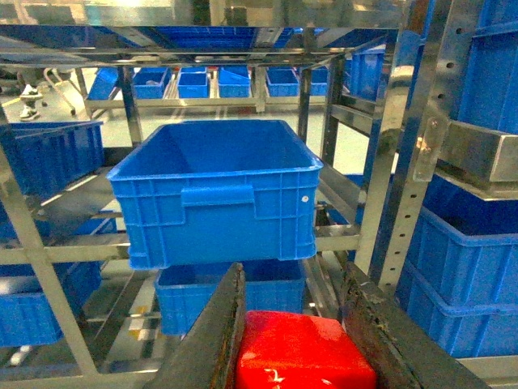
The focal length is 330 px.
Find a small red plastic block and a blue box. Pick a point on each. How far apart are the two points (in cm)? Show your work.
Small red plastic block: pixel (290, 350), depth ≈ 7.5 cm
Blue box: pixel (211, 190), depth ≈ 47.7 cm
Offset across the image ≈ 9.6 cm
Depth offset = 47.7 − 7.5 = 40.2 cm
Straight-line distance = √(offset across the image² + depth offset²) = √(9.6² + 40.2²) = 41.3 cm
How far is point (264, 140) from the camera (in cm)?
88.2
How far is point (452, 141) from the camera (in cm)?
59.6
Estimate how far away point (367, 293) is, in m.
0.080
